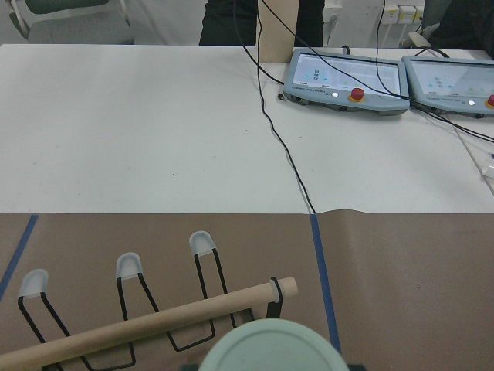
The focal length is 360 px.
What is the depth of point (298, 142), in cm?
79.1
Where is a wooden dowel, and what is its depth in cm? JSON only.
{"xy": [154, 324], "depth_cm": 24.2}
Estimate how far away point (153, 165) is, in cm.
73.2
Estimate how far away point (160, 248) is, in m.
0.484
